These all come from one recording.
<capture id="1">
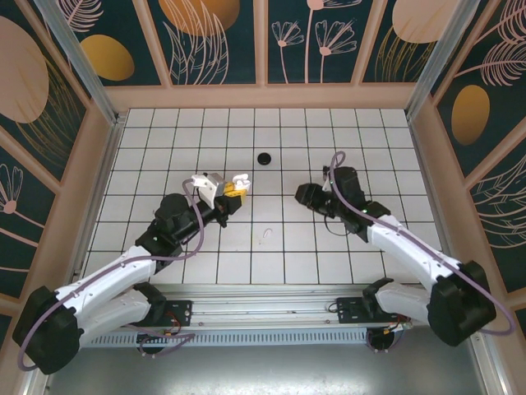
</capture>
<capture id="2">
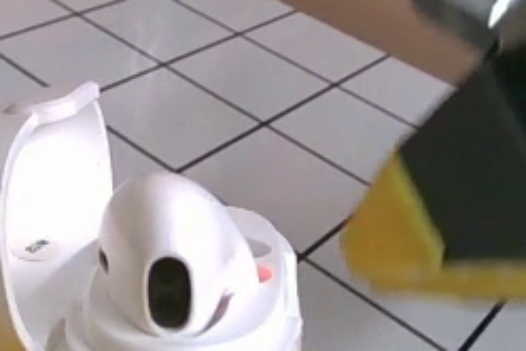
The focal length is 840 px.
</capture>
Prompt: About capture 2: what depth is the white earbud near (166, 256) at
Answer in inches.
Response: roughly 2.7 in

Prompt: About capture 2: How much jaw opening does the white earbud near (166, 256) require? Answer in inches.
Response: roughly 0.5 in

